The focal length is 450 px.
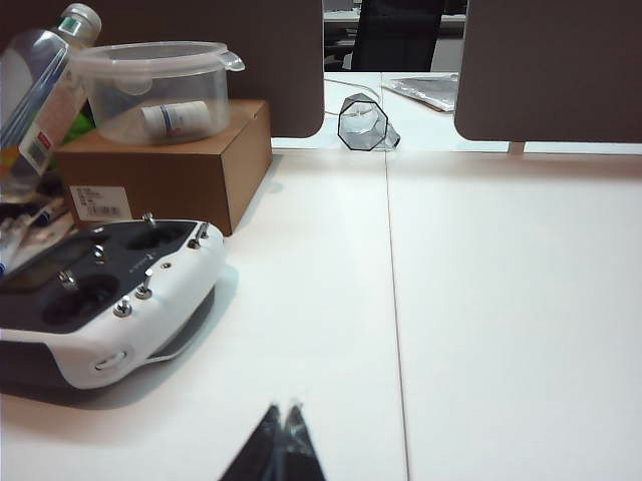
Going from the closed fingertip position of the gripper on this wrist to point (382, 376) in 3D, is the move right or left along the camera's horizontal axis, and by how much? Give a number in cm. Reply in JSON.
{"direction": "right", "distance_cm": 4.6}

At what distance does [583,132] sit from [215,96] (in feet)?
1.743

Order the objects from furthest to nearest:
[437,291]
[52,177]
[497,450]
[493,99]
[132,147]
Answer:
[493,99], [52,177], [132,147], [437,291], [497,450]

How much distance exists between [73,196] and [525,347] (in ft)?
1.515

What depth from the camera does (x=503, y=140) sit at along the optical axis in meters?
0.700

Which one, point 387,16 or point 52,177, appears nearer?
point 52,177

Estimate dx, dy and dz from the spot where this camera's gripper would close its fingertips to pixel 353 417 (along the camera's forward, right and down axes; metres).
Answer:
(0.195, 0.025, 0.074)

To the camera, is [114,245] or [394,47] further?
[394,47]

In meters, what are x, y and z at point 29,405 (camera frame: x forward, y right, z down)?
(0.301, -0.198, 0.108)

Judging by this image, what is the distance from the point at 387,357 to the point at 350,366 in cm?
2.9

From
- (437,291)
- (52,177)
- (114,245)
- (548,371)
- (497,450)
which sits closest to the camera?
(497,450)

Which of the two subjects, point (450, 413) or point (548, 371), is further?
point (548, 371)

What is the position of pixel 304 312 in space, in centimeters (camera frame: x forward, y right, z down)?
(38.1, -2.1, 5.9)

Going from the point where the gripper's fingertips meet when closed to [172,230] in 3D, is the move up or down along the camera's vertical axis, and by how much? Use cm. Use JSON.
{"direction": "up", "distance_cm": 4.7}

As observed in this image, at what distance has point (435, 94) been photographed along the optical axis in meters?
1.005

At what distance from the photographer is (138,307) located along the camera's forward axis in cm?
29.9

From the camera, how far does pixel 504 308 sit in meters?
0.383

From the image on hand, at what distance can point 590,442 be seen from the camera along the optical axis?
271 mm

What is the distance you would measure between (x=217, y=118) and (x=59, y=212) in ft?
0.714

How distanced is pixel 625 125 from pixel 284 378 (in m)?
0.636

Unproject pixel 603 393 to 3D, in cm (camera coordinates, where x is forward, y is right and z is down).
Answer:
(30.3, 18.1, 10.1)

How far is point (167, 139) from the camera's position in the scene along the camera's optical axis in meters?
0.479

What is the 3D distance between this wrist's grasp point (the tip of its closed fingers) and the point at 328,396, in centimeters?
22.0

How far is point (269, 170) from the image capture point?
26.29 inches

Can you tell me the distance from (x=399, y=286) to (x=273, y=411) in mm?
169

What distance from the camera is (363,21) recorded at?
2383 millimetres

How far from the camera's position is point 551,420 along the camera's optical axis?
0.939 ft
